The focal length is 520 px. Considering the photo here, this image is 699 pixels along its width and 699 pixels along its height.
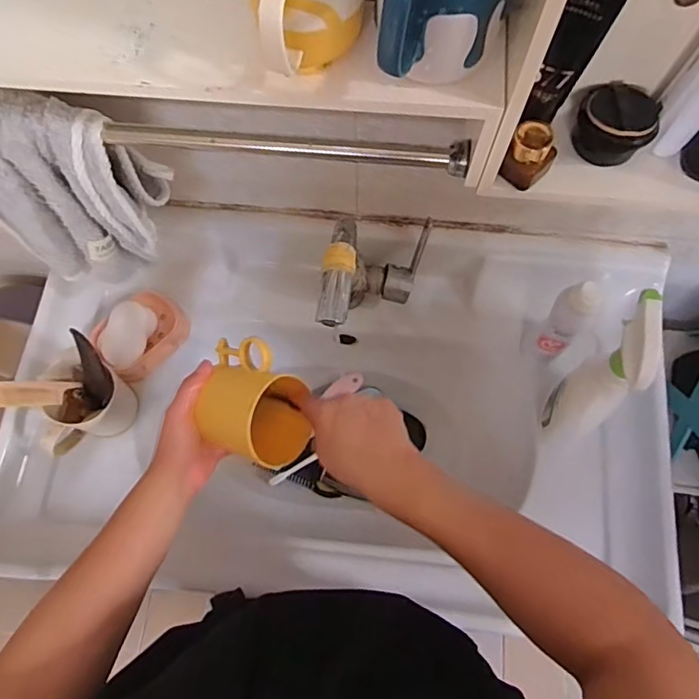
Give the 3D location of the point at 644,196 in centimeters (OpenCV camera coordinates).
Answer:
(25.9, -13.4, 45.7)

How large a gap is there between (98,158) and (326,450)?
33.0 cm

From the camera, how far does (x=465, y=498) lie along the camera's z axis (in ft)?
1.274

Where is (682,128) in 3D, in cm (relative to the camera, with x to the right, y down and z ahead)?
(27.1, -18.0, 42.4)

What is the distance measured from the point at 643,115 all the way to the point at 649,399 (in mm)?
351

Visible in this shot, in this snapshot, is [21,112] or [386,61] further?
[21,112]

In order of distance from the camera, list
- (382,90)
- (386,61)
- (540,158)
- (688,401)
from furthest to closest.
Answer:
(688,401) > (540,158) > (382,90) > (386,61)

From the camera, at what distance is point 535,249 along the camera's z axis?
67.0 centimetres

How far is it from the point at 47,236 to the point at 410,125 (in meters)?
0.407

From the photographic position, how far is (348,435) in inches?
16.63

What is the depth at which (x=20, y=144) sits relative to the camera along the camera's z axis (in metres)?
0.453

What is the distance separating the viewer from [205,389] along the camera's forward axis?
1.657 ft

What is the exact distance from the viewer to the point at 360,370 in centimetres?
79.4

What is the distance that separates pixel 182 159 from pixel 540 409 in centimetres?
54.8

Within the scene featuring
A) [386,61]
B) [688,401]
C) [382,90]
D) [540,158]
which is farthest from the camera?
[688,401]

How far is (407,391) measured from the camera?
78.1cm

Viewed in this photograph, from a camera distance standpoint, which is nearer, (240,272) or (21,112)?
(21,112)

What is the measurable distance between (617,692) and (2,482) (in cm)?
66.2

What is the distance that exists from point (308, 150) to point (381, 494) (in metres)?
0.295

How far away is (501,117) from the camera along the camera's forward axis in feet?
1.215

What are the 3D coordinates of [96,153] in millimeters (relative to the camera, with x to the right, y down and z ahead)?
(-225, -175, 463)

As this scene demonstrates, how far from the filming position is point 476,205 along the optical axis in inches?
25.92

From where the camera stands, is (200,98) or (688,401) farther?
(688,401)
